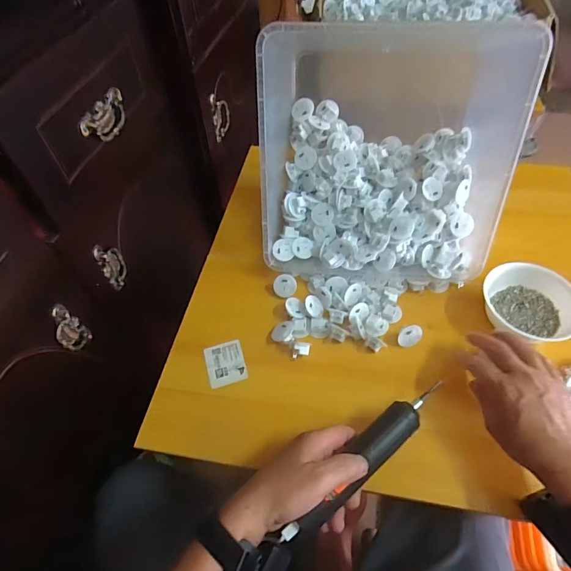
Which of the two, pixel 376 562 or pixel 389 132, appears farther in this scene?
pixel 389 132

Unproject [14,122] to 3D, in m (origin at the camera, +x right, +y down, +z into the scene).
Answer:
(-0.263, -0.158, 0.379)

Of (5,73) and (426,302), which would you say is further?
(426,302)

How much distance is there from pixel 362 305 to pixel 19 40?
1.536 feet

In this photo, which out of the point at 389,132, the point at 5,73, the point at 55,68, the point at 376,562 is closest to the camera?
the point at 5,73

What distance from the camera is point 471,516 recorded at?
42.7 centimetres

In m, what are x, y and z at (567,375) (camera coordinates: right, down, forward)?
(0.340, 0.109, 0.470)

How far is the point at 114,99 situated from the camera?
496 millimetres

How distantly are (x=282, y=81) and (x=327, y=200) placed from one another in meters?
0.167

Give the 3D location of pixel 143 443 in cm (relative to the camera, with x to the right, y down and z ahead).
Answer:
(-16.7, 18.6, 45.9)

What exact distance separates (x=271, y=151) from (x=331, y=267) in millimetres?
177

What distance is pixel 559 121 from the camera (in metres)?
1.537

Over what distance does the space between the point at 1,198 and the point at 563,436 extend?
0.592 meters

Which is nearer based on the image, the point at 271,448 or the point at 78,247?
the point at 271,448

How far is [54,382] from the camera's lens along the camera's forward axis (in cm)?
53.3

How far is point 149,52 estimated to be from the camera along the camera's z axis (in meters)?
0.561

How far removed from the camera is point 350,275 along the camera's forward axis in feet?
1.856

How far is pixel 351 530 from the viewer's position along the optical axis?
75.9 cm

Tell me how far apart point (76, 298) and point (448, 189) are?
0.541m

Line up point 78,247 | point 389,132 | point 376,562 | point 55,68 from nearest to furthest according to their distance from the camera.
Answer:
1. point 55,68
2. point 376,562
3. point 78,247
4. point 389,132

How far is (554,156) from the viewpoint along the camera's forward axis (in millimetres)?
1590

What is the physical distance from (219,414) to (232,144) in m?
0.561

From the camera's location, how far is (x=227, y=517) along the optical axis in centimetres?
34.5
